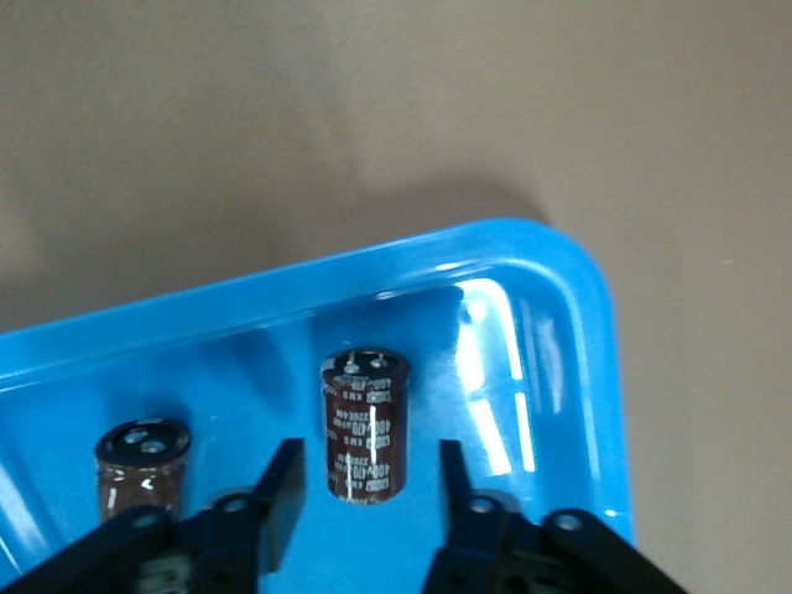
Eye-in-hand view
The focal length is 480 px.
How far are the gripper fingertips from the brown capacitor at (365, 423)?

0.032 m.

